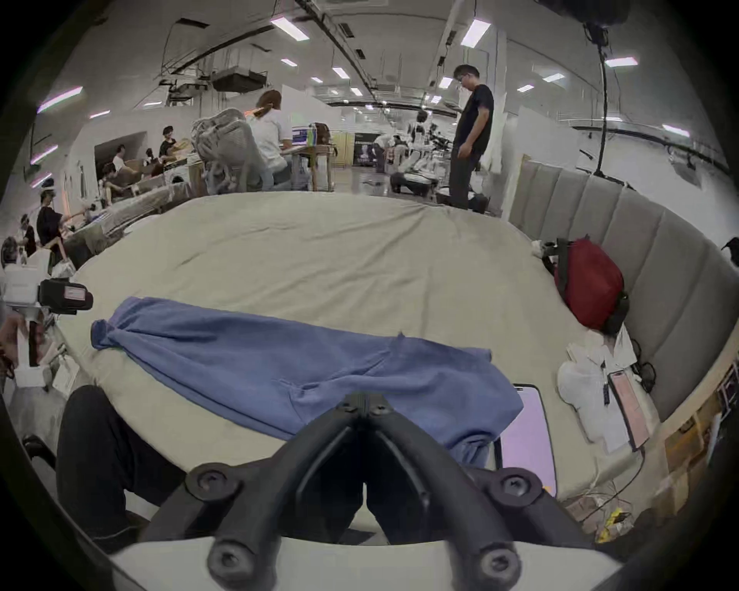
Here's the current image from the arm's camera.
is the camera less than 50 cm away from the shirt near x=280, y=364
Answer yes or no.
Yes
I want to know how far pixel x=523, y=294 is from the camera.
41.7 cm
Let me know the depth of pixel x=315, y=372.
21.2 cm
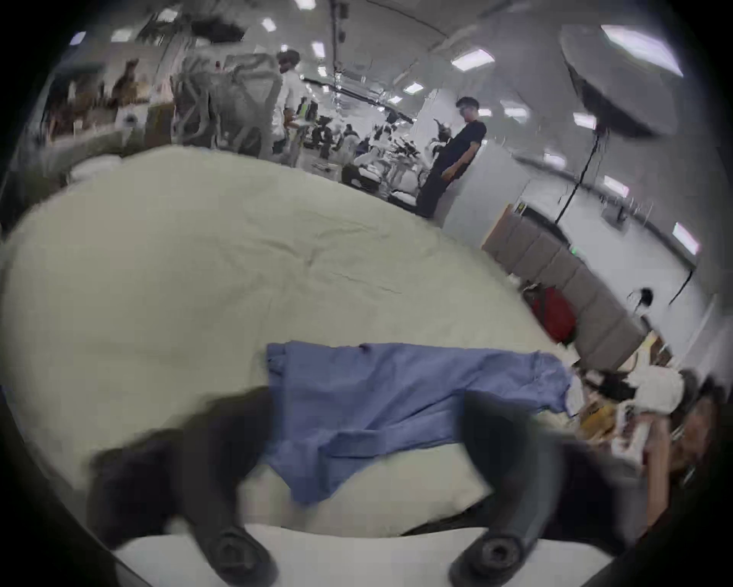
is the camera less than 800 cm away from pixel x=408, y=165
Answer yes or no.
Yes
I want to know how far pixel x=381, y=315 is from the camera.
33.5 cm
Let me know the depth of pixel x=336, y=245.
44.6 cm
